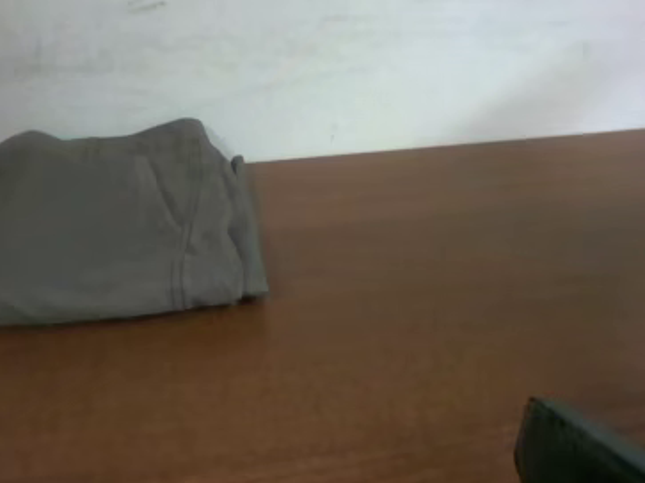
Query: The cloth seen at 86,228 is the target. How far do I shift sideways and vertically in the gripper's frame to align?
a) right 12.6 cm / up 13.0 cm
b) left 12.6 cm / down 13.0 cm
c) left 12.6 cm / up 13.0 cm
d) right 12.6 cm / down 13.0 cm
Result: b) left 12.6 cm / down 13.0 cm
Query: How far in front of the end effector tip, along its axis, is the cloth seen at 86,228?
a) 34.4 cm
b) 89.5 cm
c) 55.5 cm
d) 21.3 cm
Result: a) 34.4 cm
